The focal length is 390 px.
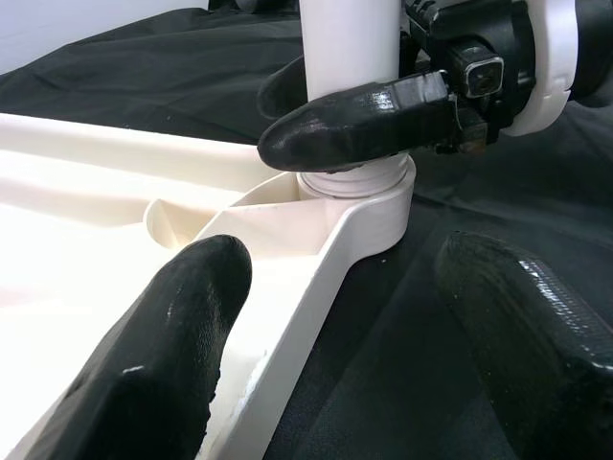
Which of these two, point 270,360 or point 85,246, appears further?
point 85,246

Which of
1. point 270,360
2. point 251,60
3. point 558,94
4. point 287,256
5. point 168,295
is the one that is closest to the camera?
point 168,295

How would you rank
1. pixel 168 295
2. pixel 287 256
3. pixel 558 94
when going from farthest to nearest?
pixel 287 256
pixel 558 94
pixel 168 295

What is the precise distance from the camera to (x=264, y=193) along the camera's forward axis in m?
0.160

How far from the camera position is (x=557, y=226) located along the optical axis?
167 mm

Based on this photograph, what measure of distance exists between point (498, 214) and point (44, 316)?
190 mm

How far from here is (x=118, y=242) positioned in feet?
0.538

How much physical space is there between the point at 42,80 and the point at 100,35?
0.108 meters

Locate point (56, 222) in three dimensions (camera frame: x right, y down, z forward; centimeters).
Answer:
(-12.0, -0.3, 18.1)

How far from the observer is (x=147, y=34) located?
0.416 meters

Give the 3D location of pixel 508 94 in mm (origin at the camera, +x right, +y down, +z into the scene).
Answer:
(67, -46, 132)

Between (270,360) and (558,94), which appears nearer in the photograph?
(270,360)

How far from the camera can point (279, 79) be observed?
181 millimetres

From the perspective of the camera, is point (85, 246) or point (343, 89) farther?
point (85, 246)

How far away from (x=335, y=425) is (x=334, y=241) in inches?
2.26

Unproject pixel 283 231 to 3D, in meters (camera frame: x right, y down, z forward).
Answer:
(-0.011, 0.001, 0.158)

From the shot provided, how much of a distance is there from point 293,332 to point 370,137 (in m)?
0.065

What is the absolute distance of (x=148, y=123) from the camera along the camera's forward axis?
0.270m

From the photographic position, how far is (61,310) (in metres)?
0.143

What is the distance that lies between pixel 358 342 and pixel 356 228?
42 mm

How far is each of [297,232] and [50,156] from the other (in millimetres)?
168

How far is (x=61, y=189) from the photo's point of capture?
0.182m

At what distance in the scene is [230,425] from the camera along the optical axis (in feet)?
0.288
